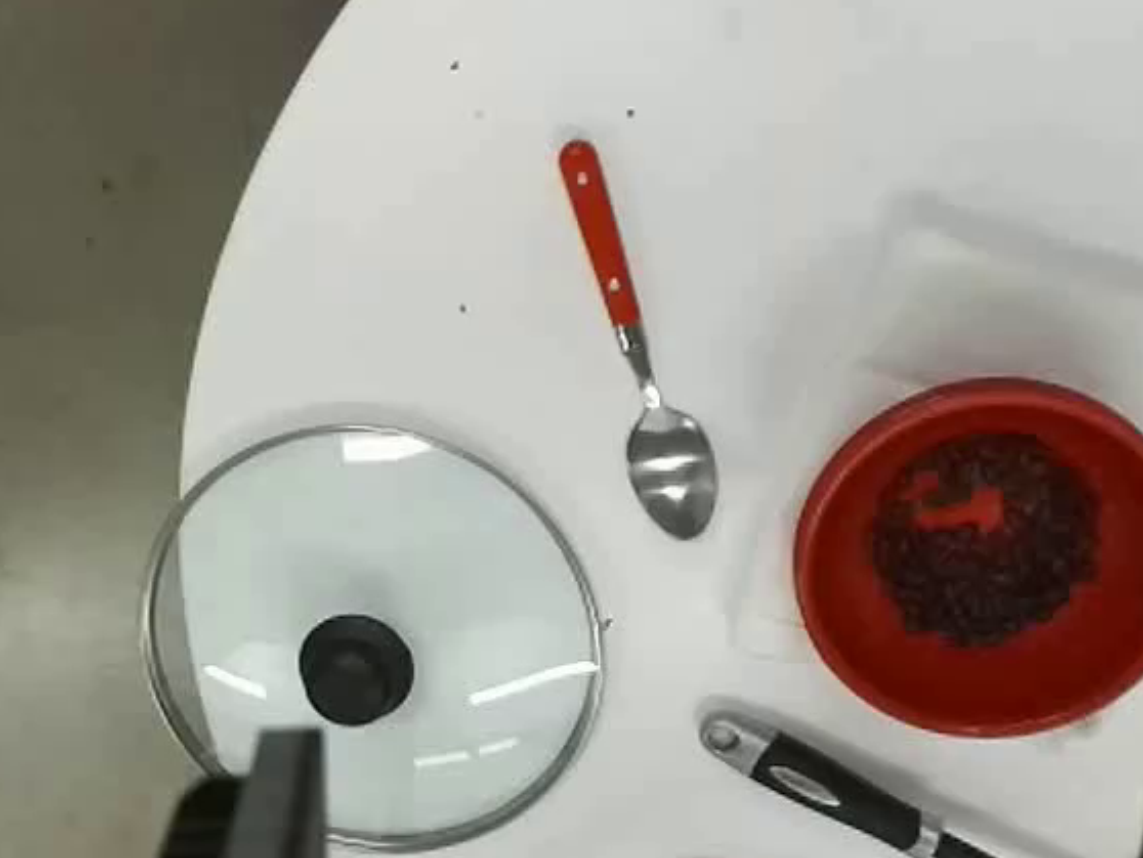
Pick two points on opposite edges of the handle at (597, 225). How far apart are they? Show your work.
True size ≈ 9.0 cm
Edge pixels: (572, 141), (629, 331)
Apparent size = sqrt((629 - 572)^2 + (331 - 141)^2) = 198 px
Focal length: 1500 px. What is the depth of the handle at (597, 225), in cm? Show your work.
Distance = focal length * true size / apparent size = 1500 * 9.0 / 198 = 68.2 cm
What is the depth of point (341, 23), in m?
0.675
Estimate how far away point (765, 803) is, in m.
0.803
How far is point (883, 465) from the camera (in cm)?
66.6
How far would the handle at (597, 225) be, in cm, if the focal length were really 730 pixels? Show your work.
Distance = focal length * true size / apparent size = 730 * 9.0 / 198 = 33.2 cm
